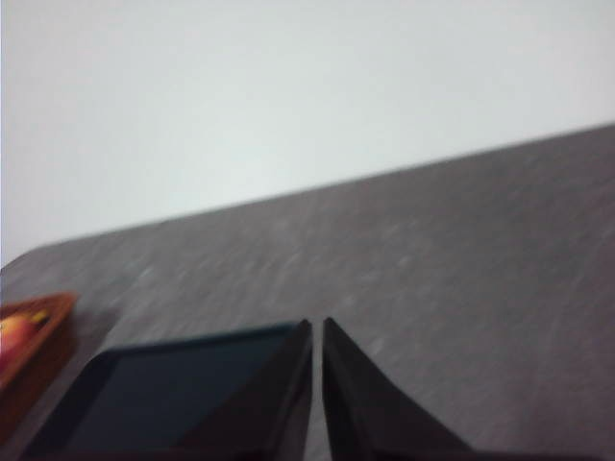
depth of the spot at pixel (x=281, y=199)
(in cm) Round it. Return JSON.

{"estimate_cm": 80}

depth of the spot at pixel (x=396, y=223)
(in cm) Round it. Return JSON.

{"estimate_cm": 60}

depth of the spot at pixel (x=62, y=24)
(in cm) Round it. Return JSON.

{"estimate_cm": 74}

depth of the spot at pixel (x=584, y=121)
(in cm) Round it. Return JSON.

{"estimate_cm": 67}

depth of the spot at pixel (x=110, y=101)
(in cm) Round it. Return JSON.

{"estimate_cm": 79}

